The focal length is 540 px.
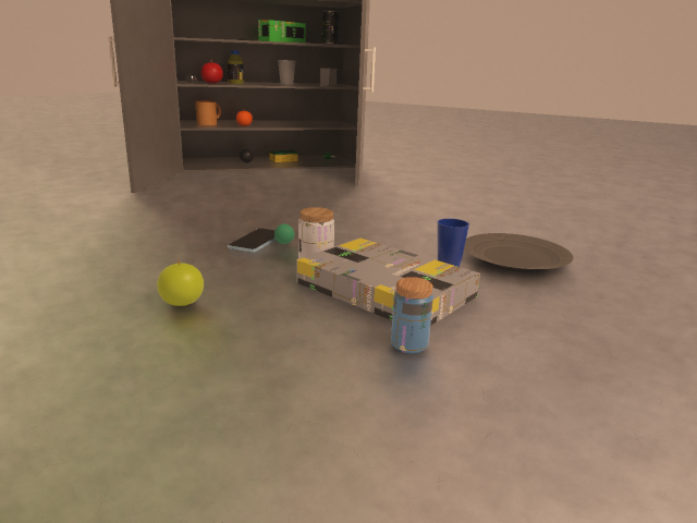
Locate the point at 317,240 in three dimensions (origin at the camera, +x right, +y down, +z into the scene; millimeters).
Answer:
(-65, -45, 1134)

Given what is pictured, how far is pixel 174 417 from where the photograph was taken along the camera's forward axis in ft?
2.237

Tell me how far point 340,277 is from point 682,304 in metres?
0.678

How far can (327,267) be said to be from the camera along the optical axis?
104.6cm

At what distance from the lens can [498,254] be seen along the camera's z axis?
1.295 metres

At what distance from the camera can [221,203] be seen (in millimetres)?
1663

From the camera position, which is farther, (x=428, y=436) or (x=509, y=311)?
(x=509, y=311)

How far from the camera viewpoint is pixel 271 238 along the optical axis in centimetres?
133.7

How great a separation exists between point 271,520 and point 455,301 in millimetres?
564

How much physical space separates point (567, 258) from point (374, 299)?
1.755ft

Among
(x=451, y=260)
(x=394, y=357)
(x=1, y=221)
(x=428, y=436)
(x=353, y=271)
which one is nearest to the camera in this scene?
(x=428, y=436)

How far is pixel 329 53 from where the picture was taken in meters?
2.344

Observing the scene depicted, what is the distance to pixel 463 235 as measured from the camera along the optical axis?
1147 millimetres

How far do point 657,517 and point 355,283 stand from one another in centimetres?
57.5

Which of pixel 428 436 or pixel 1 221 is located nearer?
pixel 428 436

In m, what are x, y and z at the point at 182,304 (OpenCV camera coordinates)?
(-0.296, 0.077, 0.963)

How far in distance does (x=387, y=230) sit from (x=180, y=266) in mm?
646

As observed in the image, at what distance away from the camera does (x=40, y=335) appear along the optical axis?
865 mm

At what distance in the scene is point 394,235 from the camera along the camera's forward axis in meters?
1.415

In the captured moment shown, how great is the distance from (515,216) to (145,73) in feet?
4.115

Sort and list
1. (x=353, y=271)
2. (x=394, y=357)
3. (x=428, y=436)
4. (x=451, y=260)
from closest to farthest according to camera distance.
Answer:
(x=428, y=436) < (x=394, y=357) < (x=353, y=271) < (x=451, y=260)

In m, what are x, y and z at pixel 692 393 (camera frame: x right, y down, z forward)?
(0.491, 0.189, 0.773)

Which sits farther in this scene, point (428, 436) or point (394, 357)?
point (394, 357)
